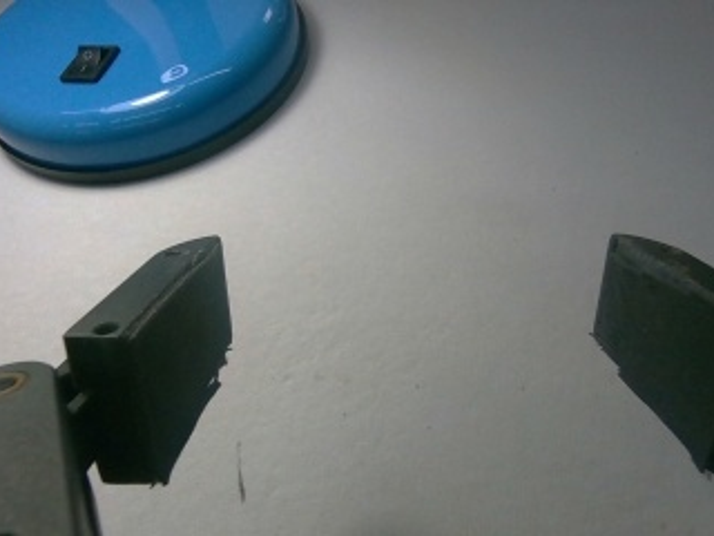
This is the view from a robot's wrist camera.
1. What distance separates the small black rocker switch at (92, 63) from the camera?
Looks like 18.8 centimeters.
2. Give the depth of the spot at (50, 99) relative to the camera.
I'd say 18.4 centimeters.
3. how far away is the spot at (683, 362) from the camera in this shot
Somewhere near 7.3 centimeters.
